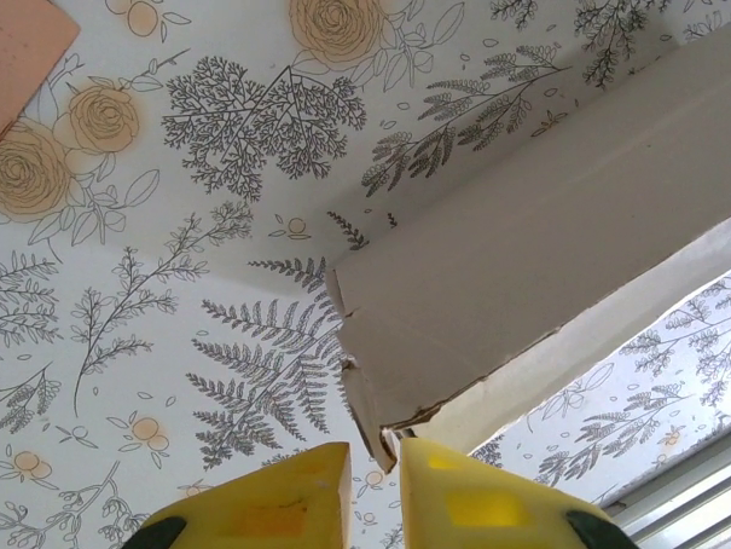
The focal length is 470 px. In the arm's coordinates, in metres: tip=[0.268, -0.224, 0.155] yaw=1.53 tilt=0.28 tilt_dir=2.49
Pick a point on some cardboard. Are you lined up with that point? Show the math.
Cardboard: pixel (23, 35)
Where the gripper would land: (326, 300)
Gap right in the picture ≈ -0.112 m
Gap up in the picture ≈ 0.113 m
Picture right, in the arm's axes = (cos(yaw), sin(yaw)) = (cos(1.53), sin(1.53)) = (0.041, 0.999)
Picture up, in the arm's axes = (-sin(yaw), cos(yaw)) = (-0.999, 0.041)
Move = gap right · picture right + gap up · picture up = -0.112 · (0.041, 0.999) + 0.113 · (-0.999, 0.041) = (-0.117, -0.107) m
New position = tip + move = (0.268, -0.224) + (-0.117, -0.107) = (0.151, -0.331) m
Length of the move = √((-0.117)² + (-0.107)²) = 0.159 m
Lined up (within 0.02 m)? 0.159 ≥ 0.02, so no
